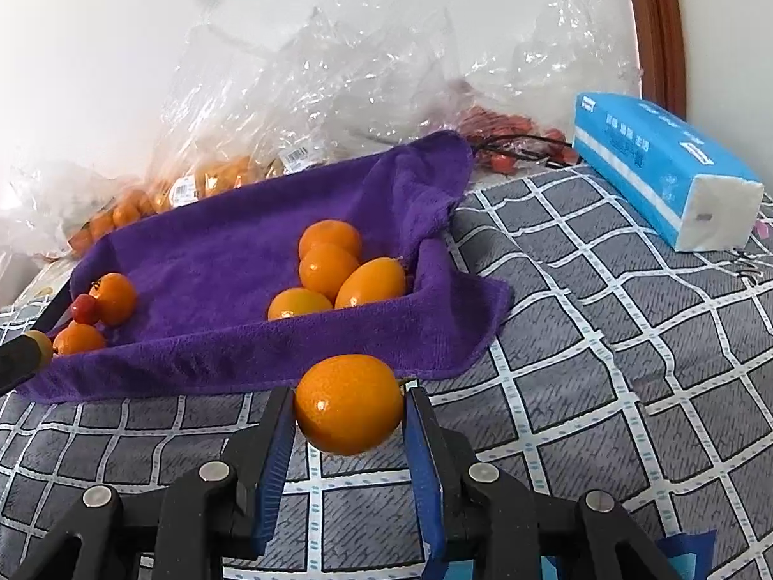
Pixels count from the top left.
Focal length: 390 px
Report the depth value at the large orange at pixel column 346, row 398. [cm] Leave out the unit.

10.7

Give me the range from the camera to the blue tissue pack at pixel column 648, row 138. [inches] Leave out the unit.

7.1

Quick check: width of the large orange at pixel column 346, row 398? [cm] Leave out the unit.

3.1

